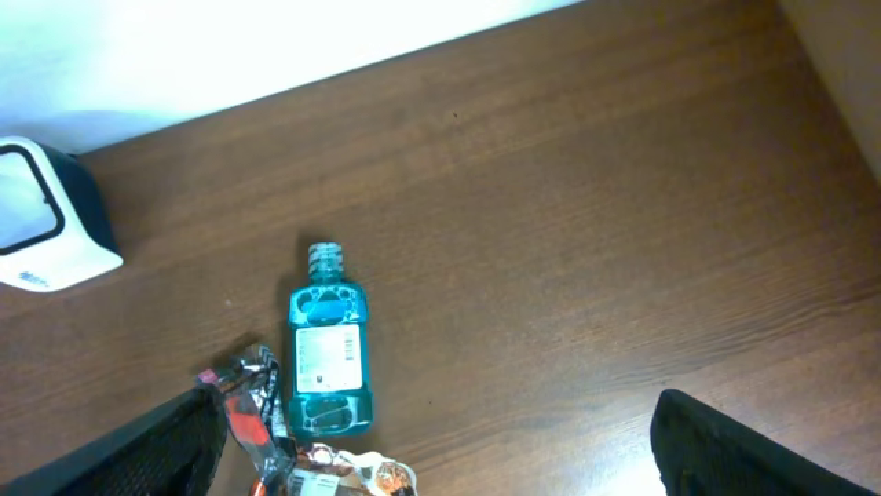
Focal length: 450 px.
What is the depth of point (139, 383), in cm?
43.2
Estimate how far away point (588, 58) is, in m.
0.51
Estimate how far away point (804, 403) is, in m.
0.43
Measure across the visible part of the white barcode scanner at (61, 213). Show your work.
Physical size ~ 13.3 cm
Edges: (61, 153), (61, 288)
Size in the image = 288 - 153 = 135 px
